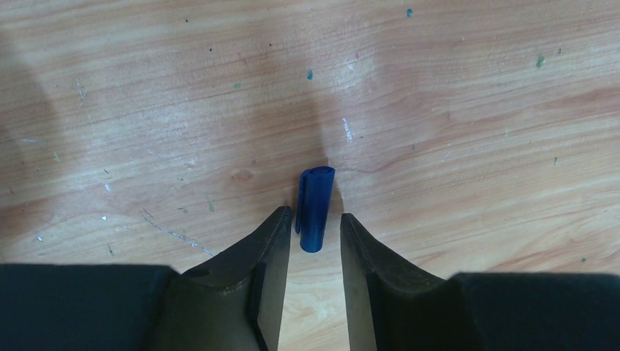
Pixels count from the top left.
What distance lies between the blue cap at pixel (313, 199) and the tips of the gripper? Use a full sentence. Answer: The gap between the jaw tips and the blue cap at pixel (313, 199) is about 12 millimeters.
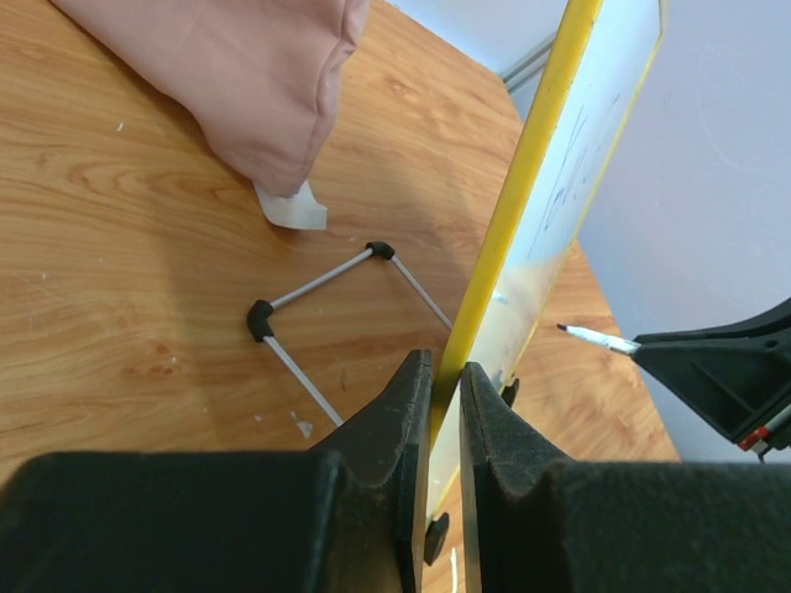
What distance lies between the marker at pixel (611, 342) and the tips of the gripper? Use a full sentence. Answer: The gap between the jaw tips and the marker at pixel (611, 342) is about 244 millimeters.
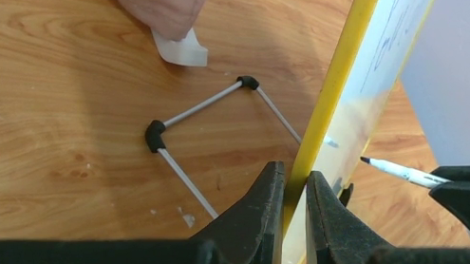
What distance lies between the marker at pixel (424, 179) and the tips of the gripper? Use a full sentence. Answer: The gap between the jaw tips and the marker at pixel (424, 179) is about 157 millimeters.
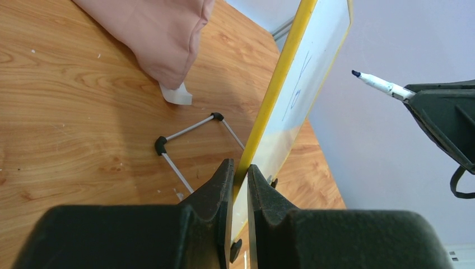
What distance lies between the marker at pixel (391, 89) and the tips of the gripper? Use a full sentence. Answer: The gap between the jaw tips and the marker at pixel (391, 89) is about 140 millimeters.
